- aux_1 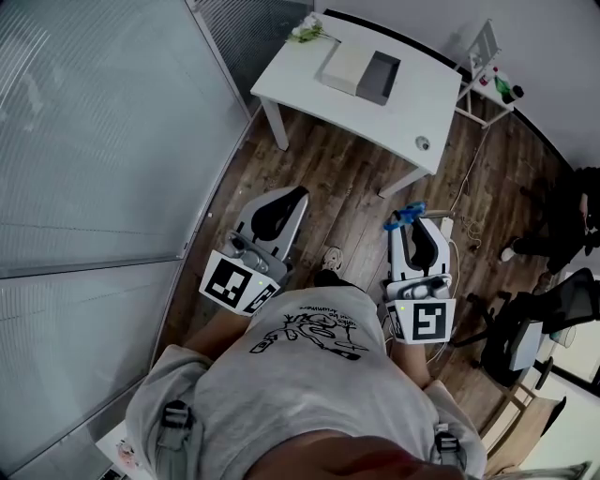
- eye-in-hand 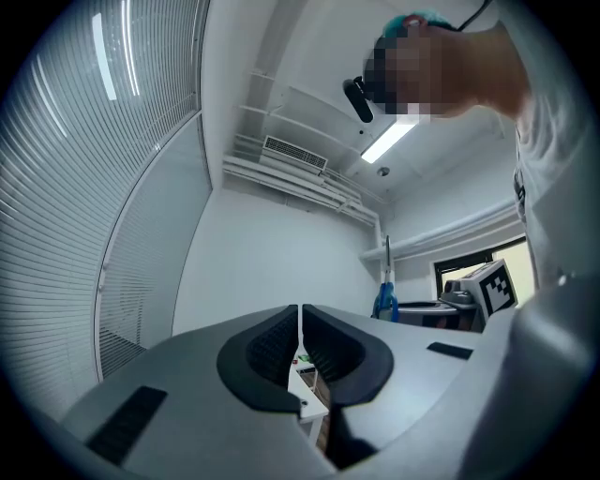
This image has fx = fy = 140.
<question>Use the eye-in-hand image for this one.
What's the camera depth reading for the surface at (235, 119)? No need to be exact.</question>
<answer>About 1.4 m.</answer>
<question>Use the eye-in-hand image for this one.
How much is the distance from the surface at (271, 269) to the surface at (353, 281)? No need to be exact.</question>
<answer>About 1.4 m.</answer>
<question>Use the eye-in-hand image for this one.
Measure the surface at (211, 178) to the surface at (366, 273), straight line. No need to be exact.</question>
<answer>About 2.9 m.</answer>
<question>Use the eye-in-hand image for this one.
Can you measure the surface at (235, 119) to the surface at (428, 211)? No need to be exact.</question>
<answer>About 3.1 m.</answer>
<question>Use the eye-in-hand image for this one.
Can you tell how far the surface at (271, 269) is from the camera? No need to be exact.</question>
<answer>About 1.9 m.</answer>
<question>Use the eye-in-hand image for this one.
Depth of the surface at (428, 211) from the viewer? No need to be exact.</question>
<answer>About 1.8 m.</answer>
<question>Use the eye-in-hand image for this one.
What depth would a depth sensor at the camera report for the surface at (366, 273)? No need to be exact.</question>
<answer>About 2.5 m.</answer>
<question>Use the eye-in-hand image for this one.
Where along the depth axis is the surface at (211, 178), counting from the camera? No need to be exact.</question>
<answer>About 1.4 m.</answer>
